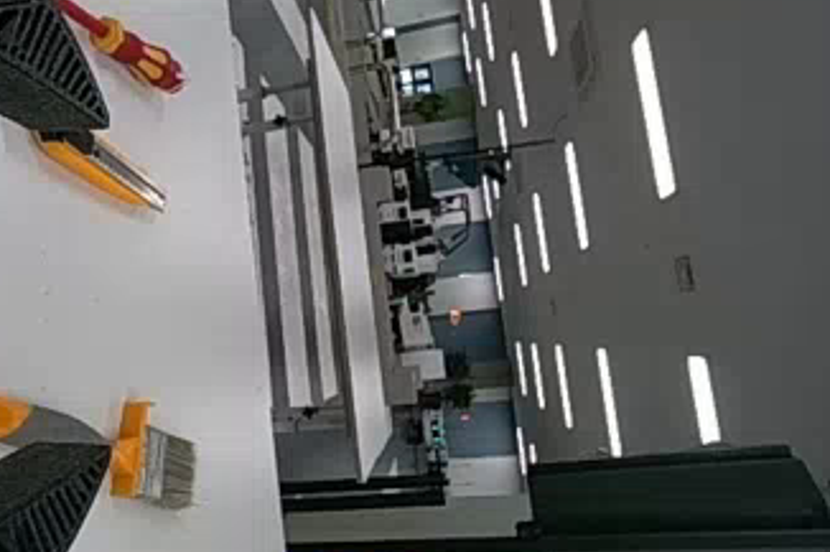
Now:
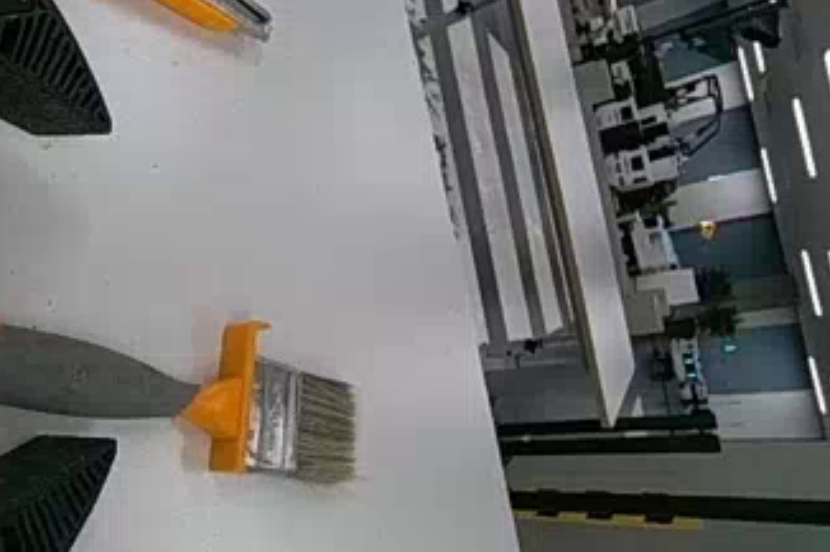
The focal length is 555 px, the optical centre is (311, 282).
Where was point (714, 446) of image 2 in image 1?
[440, 500]
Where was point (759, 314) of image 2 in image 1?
[488, 391]
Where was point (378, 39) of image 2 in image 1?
[225, 191]
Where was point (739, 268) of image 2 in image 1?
[476, 351]
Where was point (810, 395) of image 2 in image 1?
[517, 460]
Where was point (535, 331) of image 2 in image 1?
[314, 399]
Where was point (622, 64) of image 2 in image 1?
[402, 172]
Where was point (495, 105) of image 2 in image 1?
[297, 192]
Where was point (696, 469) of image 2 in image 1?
[425, 520]
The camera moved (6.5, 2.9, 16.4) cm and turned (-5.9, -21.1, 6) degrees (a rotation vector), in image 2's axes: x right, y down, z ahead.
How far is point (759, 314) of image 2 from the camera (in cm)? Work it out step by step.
In image 1: (488, 391)
Lens distortion: small
Corrected for the turn = (488, 391) rotated by (5.9, 21.1, -6) degrees = (762, 314)
Disparity in x = 762 - 759 = 3 px, too small to triangulate
Depth: about 1092.9 cm
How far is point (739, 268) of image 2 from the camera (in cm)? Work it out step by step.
In image 1: (476, 351)
Lens distortion: small
Corrected for the turn = (476, 351) rotated by (5.9, 21.1, -6) degrees = (742, 268)
Disparity in x = 742 - 739 = 3 px, too small to triangulate
Depth: about 1111.4 cm
